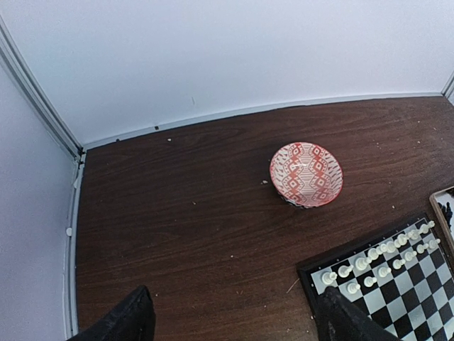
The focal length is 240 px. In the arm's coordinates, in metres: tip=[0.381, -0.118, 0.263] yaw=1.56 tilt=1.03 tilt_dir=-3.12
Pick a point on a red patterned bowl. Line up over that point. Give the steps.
Red patterned bowl: pixel (306, 173)
Spot straight below the gripper: (242, 316)
Offset right in the picture ≈ 0.116 m
Offset up in the picture ≈ 0.229 m
Picture right, in the arm's axes = (cos(yaw), sin(yaw)) = (cos(1.56), sin(1.56)) = (0.011, 1.000)
Picture up, in the arm's axes = (-sin(yaw), cos(yaw)) = (-1.000, 0.011)
Move = offset right × picture right + offset up × picture up = 0.116 × (0.011, 1.000) + 0.229 × (-1.000, 0.011) = (-0.228, 0.119) m
Goal = tip + move = (0.381, -0.118) + (-0.228, 0.119) = (0.153, 0.001) m
Distance to move = √((-0.228)² + 0.119²) = 0.257 m
Lined up to begin with (within 0.02 m)? 0.257 ≥ 0.02, so no
